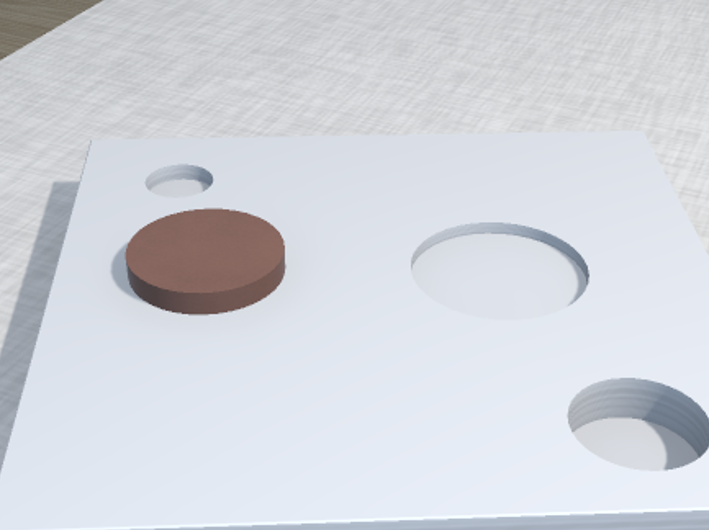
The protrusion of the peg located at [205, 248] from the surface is 0.7 cm.
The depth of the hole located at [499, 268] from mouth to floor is 0.4 cm.
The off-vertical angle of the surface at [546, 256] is 90 degrees.
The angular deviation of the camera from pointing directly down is 57 degrees.
